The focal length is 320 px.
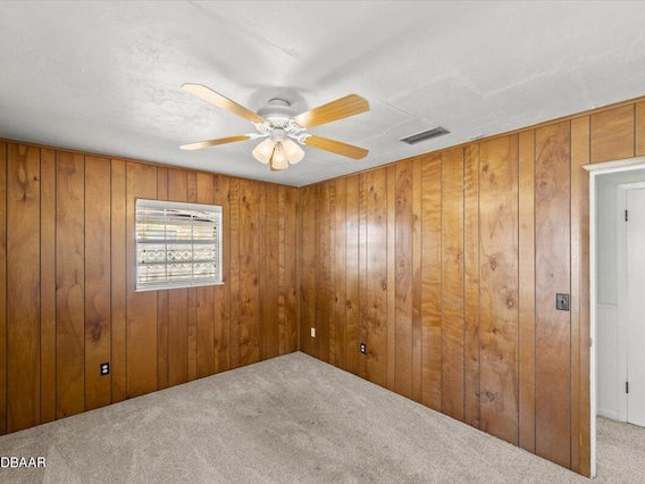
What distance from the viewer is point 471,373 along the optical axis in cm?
270

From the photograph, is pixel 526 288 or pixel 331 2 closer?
pixel 331 2

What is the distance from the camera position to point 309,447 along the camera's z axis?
7.92ft

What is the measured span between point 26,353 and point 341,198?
3.40 m

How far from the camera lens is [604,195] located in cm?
291

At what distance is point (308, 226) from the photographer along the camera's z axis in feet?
14.7

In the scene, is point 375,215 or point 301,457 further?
point 375,215

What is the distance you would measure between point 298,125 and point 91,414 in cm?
317

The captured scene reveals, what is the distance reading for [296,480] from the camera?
2070 mm

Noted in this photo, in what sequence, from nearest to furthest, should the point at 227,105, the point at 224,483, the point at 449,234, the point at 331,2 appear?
the point at 331,2 → the point at 227,105 → the point at 224,483 → the point at 449,234

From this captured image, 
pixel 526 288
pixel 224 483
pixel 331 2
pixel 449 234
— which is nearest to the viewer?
pixel 331 2

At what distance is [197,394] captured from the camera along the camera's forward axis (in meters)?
3.25

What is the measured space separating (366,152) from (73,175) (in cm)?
269

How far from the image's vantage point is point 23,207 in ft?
8.63

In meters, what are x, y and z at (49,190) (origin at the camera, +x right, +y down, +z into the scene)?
(-2.42, -0.46, 2.75)

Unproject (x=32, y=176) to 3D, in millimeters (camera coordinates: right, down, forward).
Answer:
(-2501, -563, 2675)

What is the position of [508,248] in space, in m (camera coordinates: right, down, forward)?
(1.45, 0.05, 2.50)

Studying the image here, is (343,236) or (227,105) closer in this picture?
(227,105)

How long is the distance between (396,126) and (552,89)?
919mm

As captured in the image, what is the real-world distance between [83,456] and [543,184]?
12.8 feet

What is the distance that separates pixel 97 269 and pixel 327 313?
261 centimetres

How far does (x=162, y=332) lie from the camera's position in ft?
11.1

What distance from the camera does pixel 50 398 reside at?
2.73m
